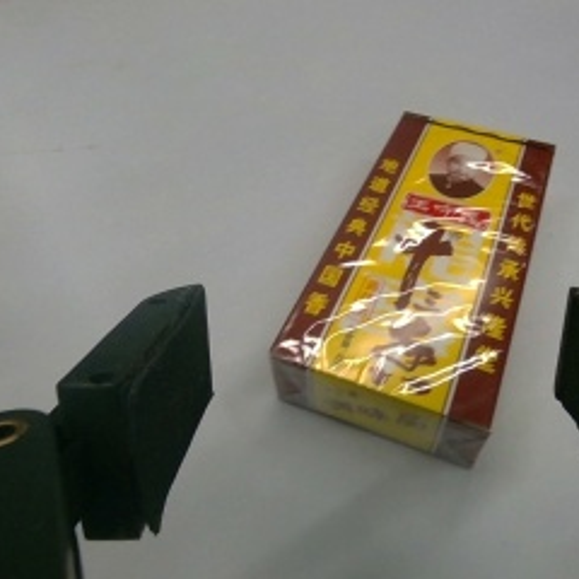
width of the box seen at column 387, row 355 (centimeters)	5.7
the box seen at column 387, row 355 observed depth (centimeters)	13.6
